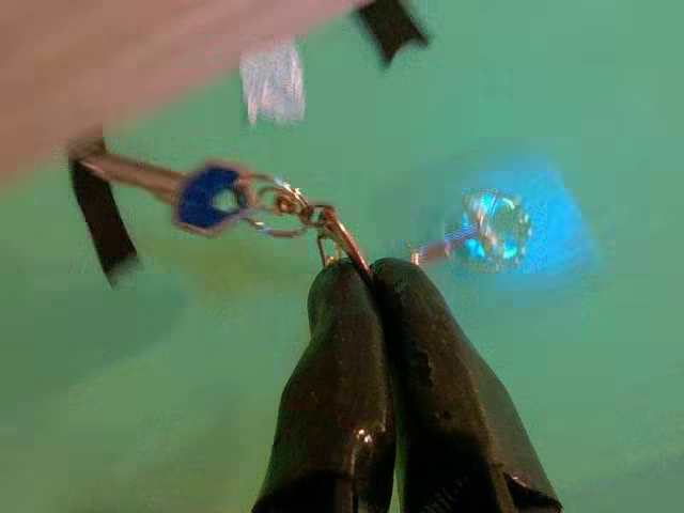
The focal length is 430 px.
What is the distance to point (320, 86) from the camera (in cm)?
16.9

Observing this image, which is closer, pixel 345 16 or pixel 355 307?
pixel 355 307

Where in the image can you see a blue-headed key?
(208, 197)

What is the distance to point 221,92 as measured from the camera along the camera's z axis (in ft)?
0.58

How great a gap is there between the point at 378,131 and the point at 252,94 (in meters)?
0.06

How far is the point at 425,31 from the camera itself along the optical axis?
16.4cm

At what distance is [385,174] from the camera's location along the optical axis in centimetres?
15.5

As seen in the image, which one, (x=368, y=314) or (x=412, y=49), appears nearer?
(x=368, y=314)

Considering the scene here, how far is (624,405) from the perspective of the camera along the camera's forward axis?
5.08 inches

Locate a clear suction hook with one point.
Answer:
(492, 224)

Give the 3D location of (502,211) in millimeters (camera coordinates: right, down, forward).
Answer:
(54, -14, 146)

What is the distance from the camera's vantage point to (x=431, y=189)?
0.15m

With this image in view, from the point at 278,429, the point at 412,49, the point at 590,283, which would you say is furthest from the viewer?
the point at 412,49

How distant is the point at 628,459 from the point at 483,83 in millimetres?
130

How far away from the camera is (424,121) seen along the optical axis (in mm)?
157

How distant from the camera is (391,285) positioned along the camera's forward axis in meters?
0.08

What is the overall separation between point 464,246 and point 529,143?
0.04 m

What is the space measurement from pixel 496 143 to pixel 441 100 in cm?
2.6

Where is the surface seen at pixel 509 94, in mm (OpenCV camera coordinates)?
(60, -57, 153)
